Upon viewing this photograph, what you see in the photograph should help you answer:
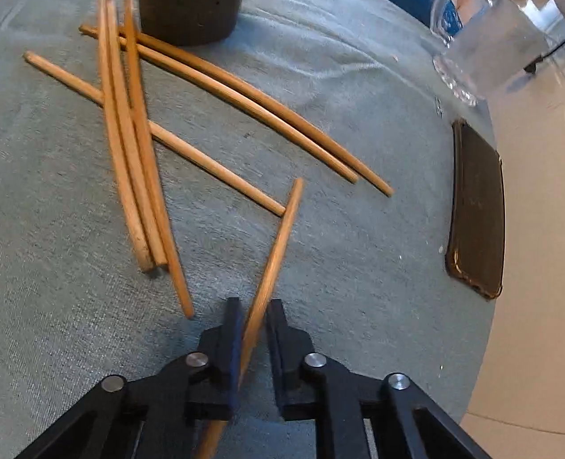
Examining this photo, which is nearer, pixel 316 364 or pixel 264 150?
pixel 316 364

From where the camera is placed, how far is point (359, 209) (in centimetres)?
15.8

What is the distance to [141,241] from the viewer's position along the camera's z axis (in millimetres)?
110

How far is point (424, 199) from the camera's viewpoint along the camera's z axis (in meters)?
0.18

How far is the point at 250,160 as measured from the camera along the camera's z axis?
144 millimetres

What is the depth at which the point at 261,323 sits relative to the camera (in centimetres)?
12.6

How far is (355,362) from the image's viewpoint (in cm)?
13.7

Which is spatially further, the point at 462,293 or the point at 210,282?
the point at 462,293

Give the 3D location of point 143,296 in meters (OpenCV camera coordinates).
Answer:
(-0.064, 0.031, 0.113)

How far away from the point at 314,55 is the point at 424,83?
12.8cm

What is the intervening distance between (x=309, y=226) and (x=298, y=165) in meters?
0.04

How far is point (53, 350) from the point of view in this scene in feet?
0.29

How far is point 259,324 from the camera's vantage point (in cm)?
12.5

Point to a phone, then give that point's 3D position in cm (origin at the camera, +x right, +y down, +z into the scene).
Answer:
[478, 212], at (16.9, -1.5, 19.1)

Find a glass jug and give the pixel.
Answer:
(486, 43)

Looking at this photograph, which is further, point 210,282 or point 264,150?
point 264,150

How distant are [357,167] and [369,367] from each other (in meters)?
0.12

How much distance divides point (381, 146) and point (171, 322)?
0.556 feet

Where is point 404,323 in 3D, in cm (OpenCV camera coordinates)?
(7.7, 5.7, 15.2)
